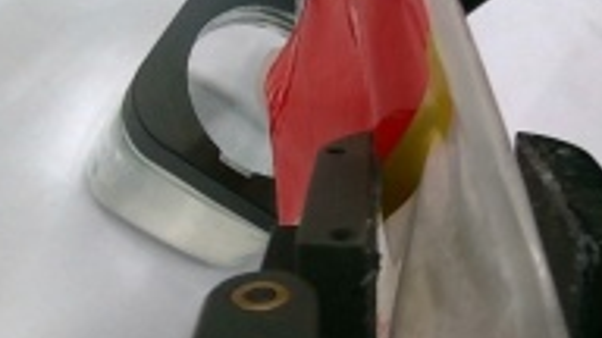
### Tell me if the point at (569, 54) is nearer to the camera than 0.58 metres.
[1] Yes
[2] No
1

### Tell me if the point at (584, 233) is nearer to the camera than 0.04 metres.
[1] No
[2] Yes
1

### Tell me if the point at (274, 45) is nearer to the camera than 0.13 metres.
[1] No
[2] Yes
1

### Tell me if the point at (547, 98) is nearer to the camera than 0.6 metres.
[1] Yes
[2] No
1

### Tell me if the point at (365, 251) is nearer to the camera than 0.2 metres.
[1] No
[2] Yes
2

### Tell me if the point at (224, 320) is nearer to the camera than 0.09 metres.
[1] Yes
[2] No
1

### How far off is the point at (145, 248) from whoever took this picture?
[1] 0.163 metres
[2] 0.262 metres
2

### How far is the point at (584, 233) away from the point at (569, 54)?
[1] 0.207 metres
[2] 0.353 metres
[3] 0.600 metres
[4] 1.021 metres
2

